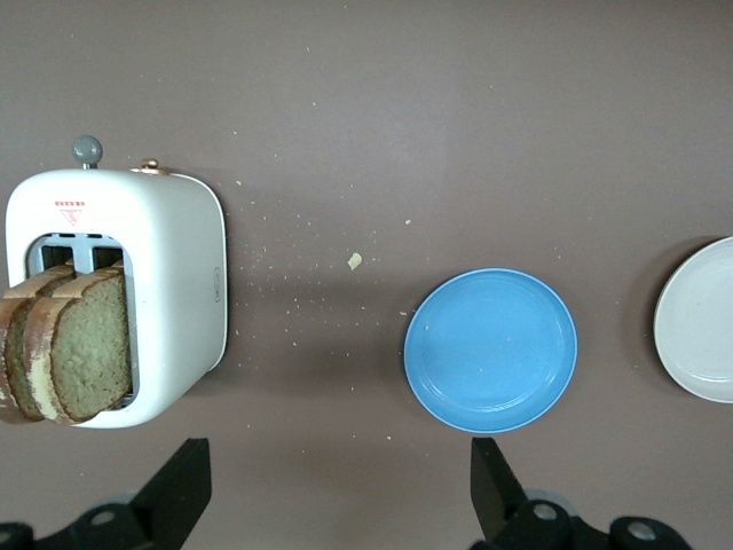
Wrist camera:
The distance from the camera to the spot at (149, 275) comes out to 36 centimeters.
The distance from the camera to the spot at (339, 126) minus the distance to the spot at (132, 391) comes out to 10 centimeters.
In this photo, of the spot at (297, 118) and the spot at (399, 482), the more distant one is the spot at (399, 482).
Relative to the camera, the spot at (294, 315) sits at a depth of 53 centimeters.
The range from the camera to the spot at (486, 308) is 52 centimeters.
The straight-line distance between the spot at (149, 275) and the spot at (339, 126) is 26 centimeters.
